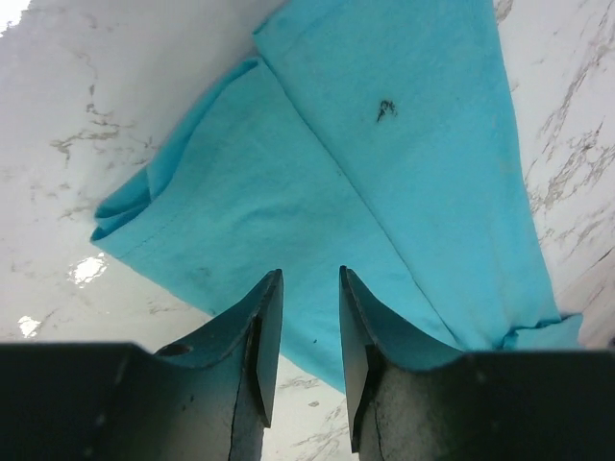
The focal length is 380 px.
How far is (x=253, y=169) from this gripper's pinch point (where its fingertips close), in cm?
6.3

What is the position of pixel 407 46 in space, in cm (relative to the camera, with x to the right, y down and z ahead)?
(4.6, -8.9, 17.9)

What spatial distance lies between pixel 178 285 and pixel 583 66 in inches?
11.18

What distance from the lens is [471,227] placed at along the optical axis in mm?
272

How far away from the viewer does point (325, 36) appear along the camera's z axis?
0.527 feet

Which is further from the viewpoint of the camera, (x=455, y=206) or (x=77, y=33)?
(x=455, y=206)

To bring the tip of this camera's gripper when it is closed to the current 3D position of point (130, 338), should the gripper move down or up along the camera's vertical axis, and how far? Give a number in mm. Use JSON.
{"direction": "down", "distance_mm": 39}

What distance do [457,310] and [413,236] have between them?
0.367ft

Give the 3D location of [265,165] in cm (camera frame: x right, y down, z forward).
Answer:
(-2.3, -3.2, 18.1)

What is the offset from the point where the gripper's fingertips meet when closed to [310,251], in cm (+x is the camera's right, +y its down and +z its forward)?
(0.0, -0.8, 7.1)

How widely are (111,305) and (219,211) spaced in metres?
0.072

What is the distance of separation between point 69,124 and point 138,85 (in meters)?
0.029

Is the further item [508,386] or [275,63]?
[275,63]

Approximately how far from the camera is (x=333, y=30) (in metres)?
0.161

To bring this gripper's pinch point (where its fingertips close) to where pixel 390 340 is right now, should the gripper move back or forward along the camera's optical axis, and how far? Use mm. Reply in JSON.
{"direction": "back", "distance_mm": 67}

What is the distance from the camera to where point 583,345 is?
0.533m

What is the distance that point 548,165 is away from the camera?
279 mm

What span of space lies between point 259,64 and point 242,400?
13.2cm

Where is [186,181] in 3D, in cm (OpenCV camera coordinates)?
(-5.7, -2.3, 16.9)

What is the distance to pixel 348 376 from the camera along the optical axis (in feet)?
0.397

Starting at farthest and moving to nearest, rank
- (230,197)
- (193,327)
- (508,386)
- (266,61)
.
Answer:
1. (193,327)
2. (230,197)
3. (266,61)
4. (508,386)

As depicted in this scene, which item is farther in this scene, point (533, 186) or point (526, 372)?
point (533, 186)

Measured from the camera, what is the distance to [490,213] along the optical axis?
10.77 inches

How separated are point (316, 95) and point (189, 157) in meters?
0.064

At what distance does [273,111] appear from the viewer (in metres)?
0.169

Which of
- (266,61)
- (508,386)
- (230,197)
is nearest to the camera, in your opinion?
(508,386)

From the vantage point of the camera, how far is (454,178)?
0.239 metres
